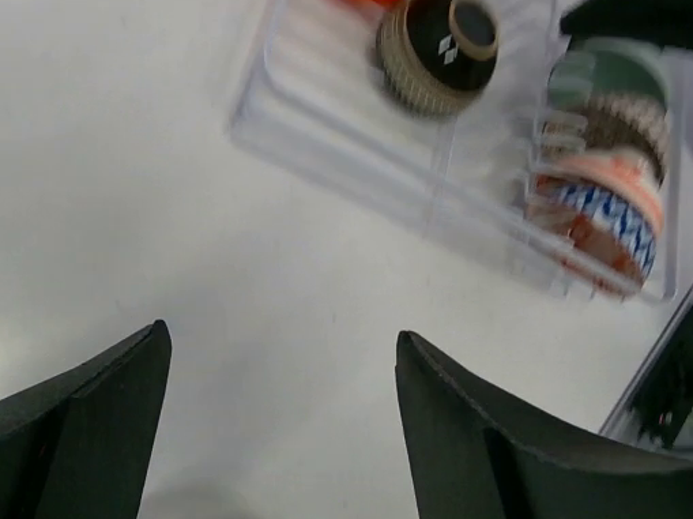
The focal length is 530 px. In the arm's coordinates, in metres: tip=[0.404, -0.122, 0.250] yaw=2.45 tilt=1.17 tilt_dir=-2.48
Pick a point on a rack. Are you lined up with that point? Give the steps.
Rack: pixel (315, 111)
Spot straight below the gripper: (139, 377)
Error right in the image ≈ 0.125 m
Error up in the image ≈ 0.224 m
Image right, in the arm's axes = (cos(yaw), sin(yaw)) = (cos(2.45), sin(2.45)) = (-0.770, 0.638)
Image up, in the arm's axes = (-sin(yaw), cos(yaw)) = (-0.638, -0.770)
Move = error right × image right + error up × image up = 0.125 × (-0.770, 0.638) + 0.224 × (-0.638, -0.770) = (-0.239, -0.093) m
New position = tip + move = (0.404, -0.122) + (-0.239, -0.093) = (0.165, -0.215) m
Distance to move = √((-0.239)² + (-0.093)²) = 0.256 m
Lined up (within 0.02 m)? 0.256 ≥ 0.02, so no
